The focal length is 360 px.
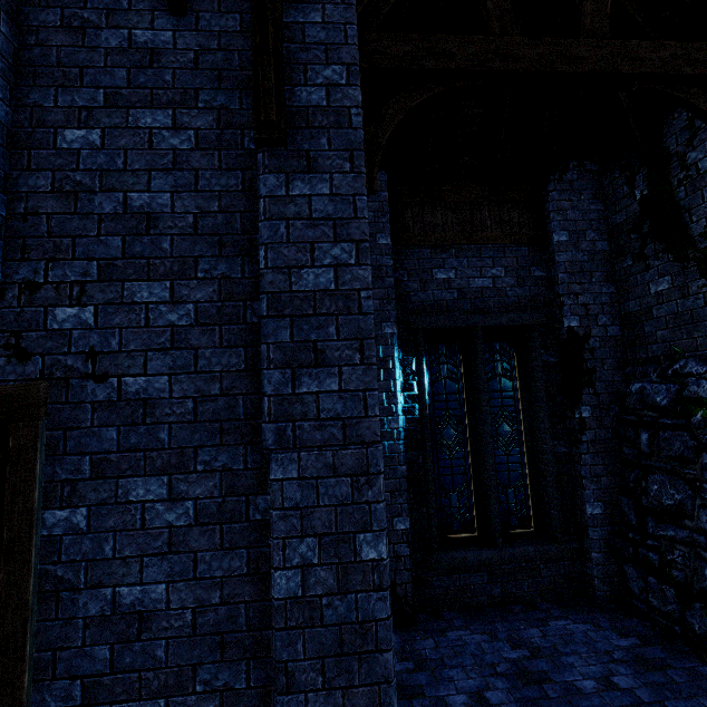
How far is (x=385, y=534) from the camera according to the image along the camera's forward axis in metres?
2.45

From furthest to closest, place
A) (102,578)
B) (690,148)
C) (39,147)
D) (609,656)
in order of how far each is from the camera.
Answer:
1. (690,148)
2. (609,656)
3. (39,147)
4. (102,578)

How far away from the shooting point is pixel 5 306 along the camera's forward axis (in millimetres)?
2719

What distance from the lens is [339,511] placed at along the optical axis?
2.43m

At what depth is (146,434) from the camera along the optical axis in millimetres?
2682

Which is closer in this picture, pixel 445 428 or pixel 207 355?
pixel 207 355

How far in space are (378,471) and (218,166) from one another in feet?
9.07

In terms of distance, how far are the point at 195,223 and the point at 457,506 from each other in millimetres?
5702

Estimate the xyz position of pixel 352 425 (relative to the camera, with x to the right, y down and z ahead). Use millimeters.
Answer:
(-5, 507, 2518)

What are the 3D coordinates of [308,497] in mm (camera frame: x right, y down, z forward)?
(-308, 982, 2427)

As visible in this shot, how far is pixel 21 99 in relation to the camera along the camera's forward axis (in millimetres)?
2930

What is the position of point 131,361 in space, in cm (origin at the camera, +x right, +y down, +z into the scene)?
(-171, 6, 274)

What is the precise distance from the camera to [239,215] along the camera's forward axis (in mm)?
2946

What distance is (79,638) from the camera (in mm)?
2484

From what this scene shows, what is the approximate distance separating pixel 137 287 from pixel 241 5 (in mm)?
2714

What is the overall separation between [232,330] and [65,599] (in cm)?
222

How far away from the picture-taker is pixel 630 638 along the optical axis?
4.75m

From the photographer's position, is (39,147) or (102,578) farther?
(39,147)

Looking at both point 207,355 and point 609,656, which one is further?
point 609,656

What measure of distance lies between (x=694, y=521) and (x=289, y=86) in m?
6.61

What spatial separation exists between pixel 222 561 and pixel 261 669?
0.80m

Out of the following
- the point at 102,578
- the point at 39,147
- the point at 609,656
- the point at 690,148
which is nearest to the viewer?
the point at 102,578

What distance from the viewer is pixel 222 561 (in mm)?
2612
